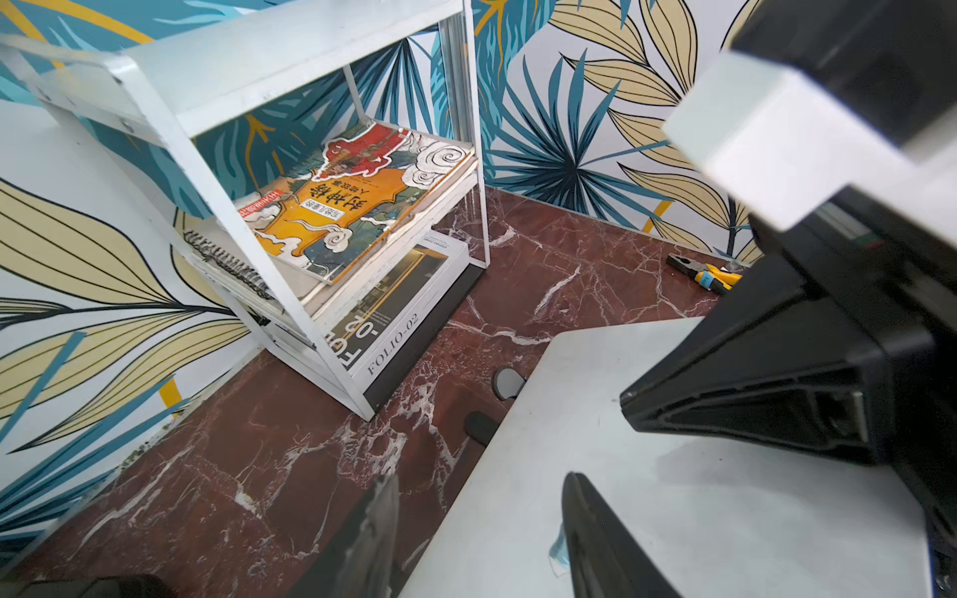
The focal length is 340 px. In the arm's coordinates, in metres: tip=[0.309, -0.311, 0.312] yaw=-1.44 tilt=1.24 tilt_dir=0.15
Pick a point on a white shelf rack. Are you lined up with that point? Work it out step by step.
White shelf rack: pixel (254, 69)
Spot straight below the gripper: (493, 565)
Error right in the picture ≈ -0.137 m
Error up in the picture ≈ 0.214 m
Picture right, in the arm's axes = (cos(yaw), sin(yaw)) = (cos(-1.44), sin(-1.44)) = (0.130, -0.991)
Picture up, in the arm's axes = (-sin(yaw), cos(yaw)) = (0.991, 0.130)
Move = error right × picture right + error up × picture up = -0.137 × (0.130, -0.991) + 0.214 × (0.991, 0.130) = (0.194, 0.164) m
Goal = tip + move = (0.309, -0.311) + (0.194, 0.164) = (0.503, -0.147) m
Distance to move = √(0.194² + 0.164²) = 0.254 m
Lined up (within 0.02 m)? 0.254 ≥ 0.02, so no
